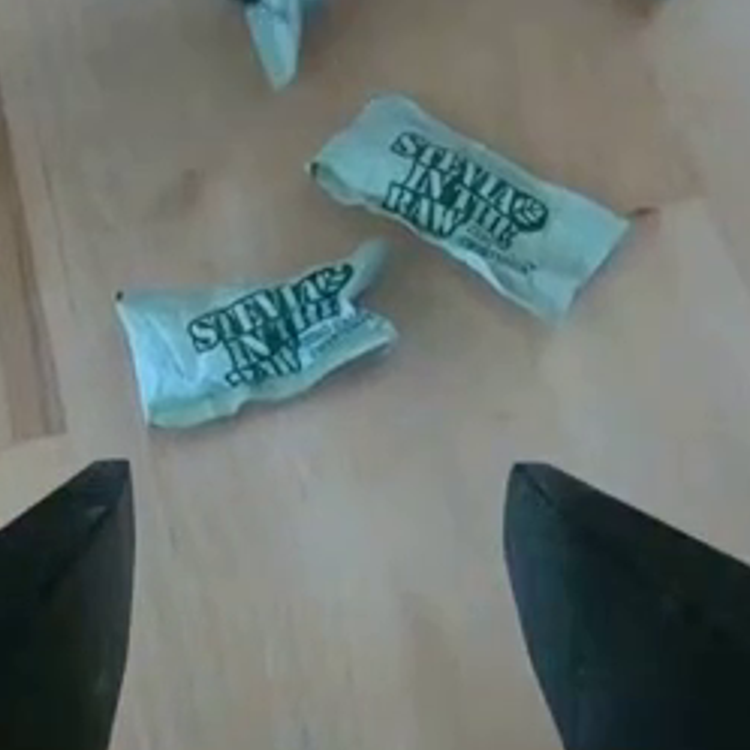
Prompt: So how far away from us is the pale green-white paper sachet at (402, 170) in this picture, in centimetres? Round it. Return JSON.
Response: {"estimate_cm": 19}

